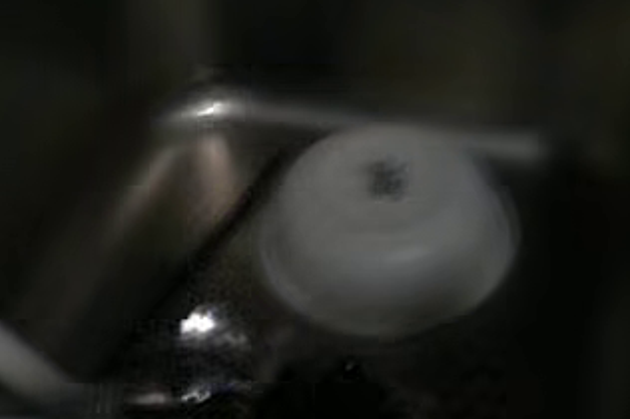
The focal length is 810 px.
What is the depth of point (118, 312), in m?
0.474
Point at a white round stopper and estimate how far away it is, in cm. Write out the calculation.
Position in the image: (387, 232)
Edge pixels: (301, 316), (468, 156)
Apparent size = √((468 − 301)² + (316 − 156)²) = 231 px
Actual size ≈ 13.9 cm
Depth = focal length × actual size / apparent size = 810 × 13.9 / 231 = 48.7 cm
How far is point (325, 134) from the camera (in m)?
0.535
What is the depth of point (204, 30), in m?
0.512
